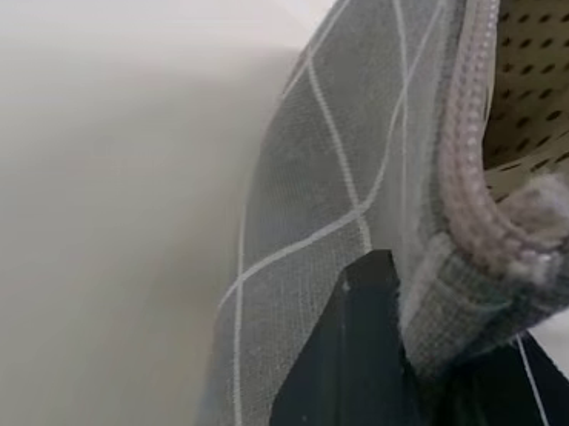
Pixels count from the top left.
The camera's distance to the spot at (383, 193) comes out to 10.8 cm.
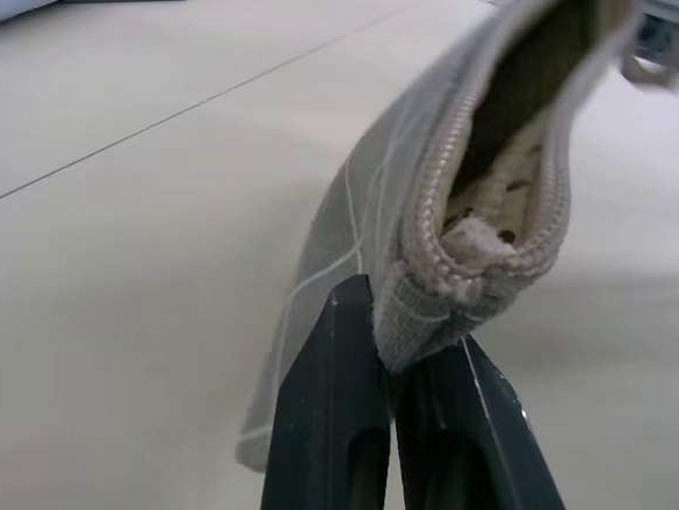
The camera's distance to the spot at (426, 323) comes out to 6.1 cm.
